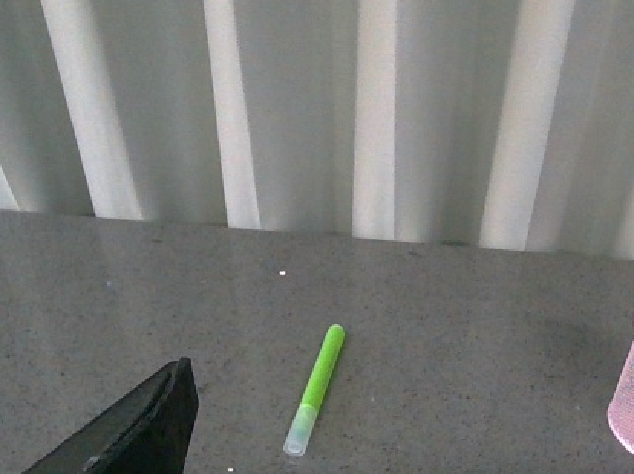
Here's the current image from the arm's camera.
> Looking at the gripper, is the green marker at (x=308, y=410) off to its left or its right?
Going by the photo, left.
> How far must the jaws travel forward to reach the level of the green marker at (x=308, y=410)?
Approximately 25.6 cm.
